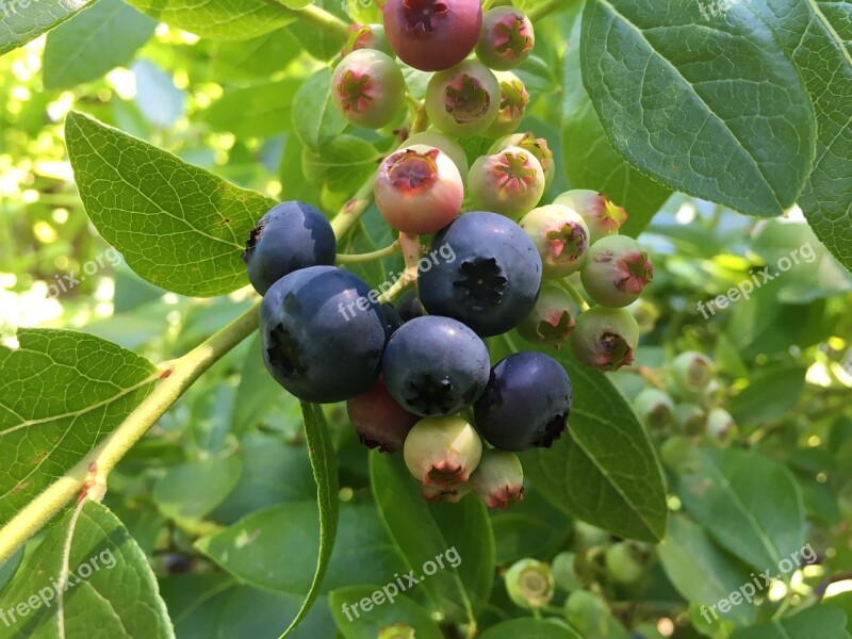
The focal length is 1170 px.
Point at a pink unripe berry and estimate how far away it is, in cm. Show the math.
Pixel: (419, 190)
Opposite edges: (411, 146), (426, 233)
Size in pixels = sqrt((426 - 411)^2 + (233 - 146)^2) = 88 px
True size: about 1.0 cm
Distance = focal length * true size / size in pixels = 1170 * 1.0 / 88 = 13.3 cm
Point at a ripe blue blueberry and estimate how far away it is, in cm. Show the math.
Pixel: (322, 334)
Opposite edges: (300, 271), (343, 399)
Size in pixels = sqrt((343 - 300)^2 + (399 - 271)^2) = 135 px
True size: about 1.5 cm
Distance = focal length * true size / size in pixels = 1170 * 1.5 / 135 = 13.0 cm
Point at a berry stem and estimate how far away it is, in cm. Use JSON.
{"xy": [409, 269], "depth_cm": 14.2}
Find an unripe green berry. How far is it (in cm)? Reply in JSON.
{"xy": [442, 451], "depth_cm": 13.6}
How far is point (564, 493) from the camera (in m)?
0.18
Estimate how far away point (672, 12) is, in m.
0.15
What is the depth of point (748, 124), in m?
0.14
